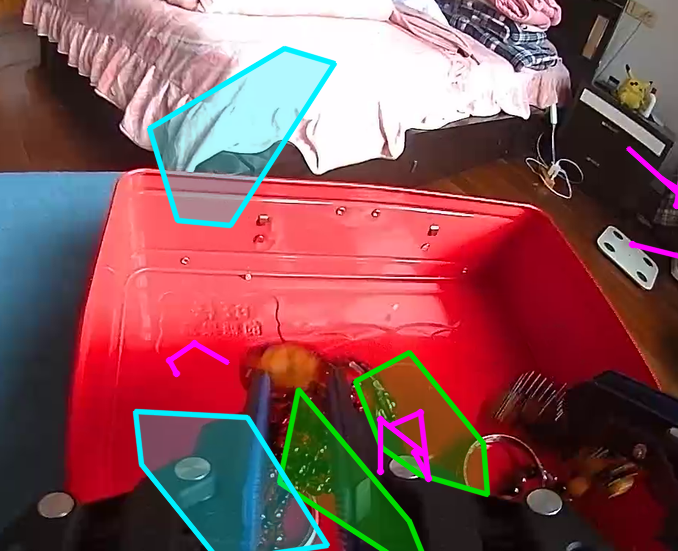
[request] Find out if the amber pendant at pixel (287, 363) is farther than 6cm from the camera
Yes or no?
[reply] yes
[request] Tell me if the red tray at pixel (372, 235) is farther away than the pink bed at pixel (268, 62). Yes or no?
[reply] no
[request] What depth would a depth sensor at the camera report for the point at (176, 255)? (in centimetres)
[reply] 23.0cm
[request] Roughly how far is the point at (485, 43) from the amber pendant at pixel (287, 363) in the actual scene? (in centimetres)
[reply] 164.9cm
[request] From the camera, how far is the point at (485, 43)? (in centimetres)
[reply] 142.6cm
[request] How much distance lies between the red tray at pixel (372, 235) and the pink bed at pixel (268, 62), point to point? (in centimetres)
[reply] 63.1cm
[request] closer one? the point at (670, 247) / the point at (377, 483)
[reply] the point at (377, 483)
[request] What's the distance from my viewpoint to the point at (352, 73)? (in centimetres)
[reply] 89.2cm
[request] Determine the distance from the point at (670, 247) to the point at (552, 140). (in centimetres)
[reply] 76.9cm
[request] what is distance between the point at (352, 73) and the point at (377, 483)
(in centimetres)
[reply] 94.0cm
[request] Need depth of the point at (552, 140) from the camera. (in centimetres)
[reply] 181.4cm
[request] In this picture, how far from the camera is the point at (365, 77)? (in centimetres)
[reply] 92.0cm
